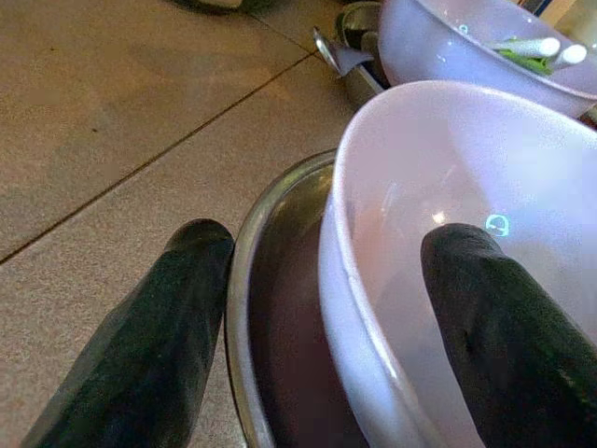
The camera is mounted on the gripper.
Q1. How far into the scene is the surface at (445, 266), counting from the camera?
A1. About 8.8cm from the camera.

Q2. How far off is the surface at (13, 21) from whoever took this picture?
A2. Depth: 17.4cm.

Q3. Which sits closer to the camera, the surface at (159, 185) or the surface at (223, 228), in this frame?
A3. The surface at (223, 228) is the nearer one.

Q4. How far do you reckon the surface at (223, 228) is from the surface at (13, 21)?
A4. Around 16.7cm, point to point.

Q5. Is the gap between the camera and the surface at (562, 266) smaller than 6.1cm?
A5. No

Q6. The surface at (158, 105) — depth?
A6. I'd say 17.3cm.

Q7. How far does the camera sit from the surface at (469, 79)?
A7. Estimated at 17.4cm.

